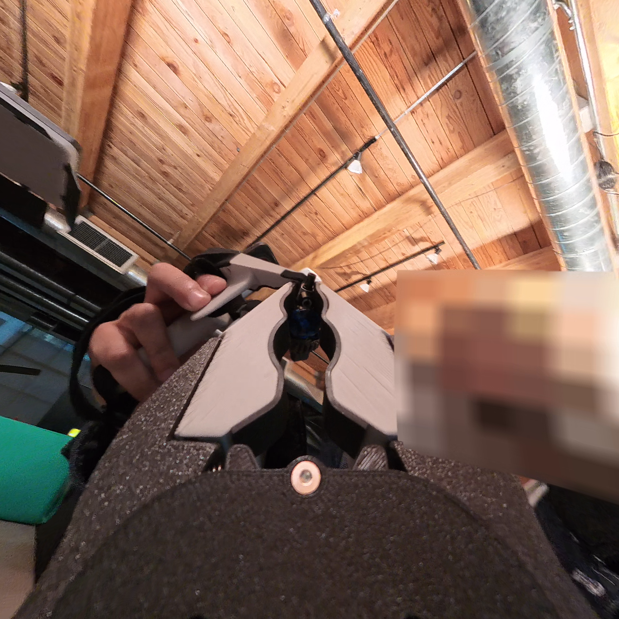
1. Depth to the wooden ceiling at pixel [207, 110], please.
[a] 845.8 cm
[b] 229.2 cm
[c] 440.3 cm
b
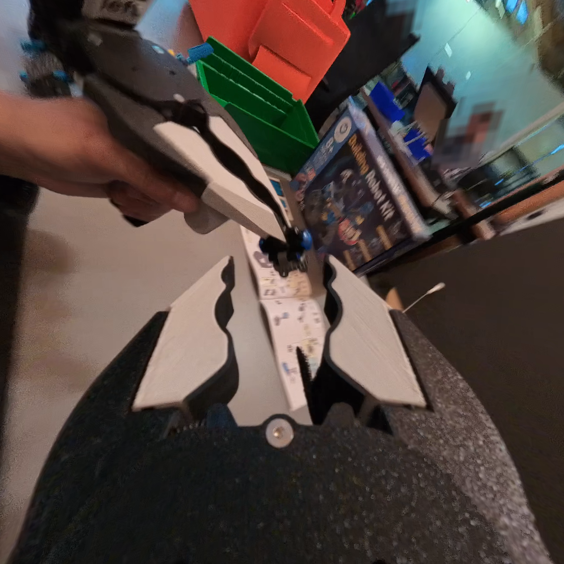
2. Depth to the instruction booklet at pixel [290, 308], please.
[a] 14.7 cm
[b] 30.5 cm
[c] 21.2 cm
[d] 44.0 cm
d
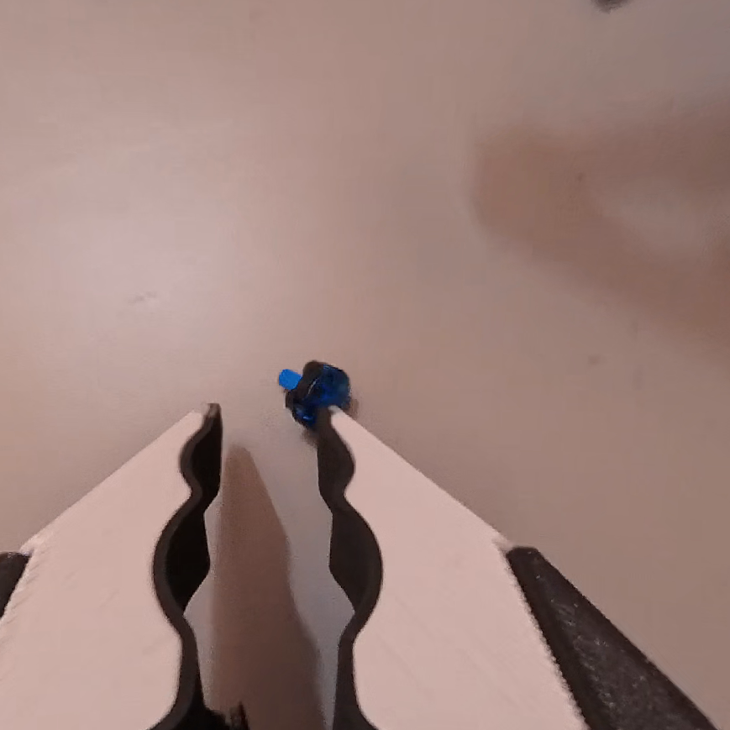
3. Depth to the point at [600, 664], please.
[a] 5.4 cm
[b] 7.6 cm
b
